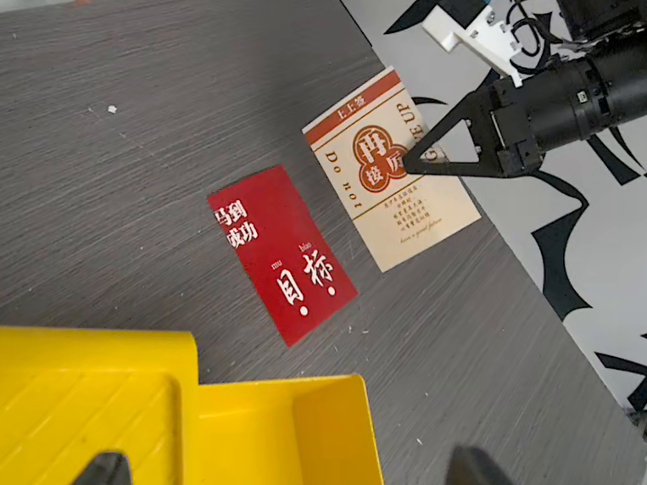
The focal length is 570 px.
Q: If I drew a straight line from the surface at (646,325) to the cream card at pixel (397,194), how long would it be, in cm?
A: 46.9 cm
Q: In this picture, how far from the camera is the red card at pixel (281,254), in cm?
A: 53.1 cm
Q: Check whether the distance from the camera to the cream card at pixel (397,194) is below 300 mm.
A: Nope
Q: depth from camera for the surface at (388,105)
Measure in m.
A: 0.478 m
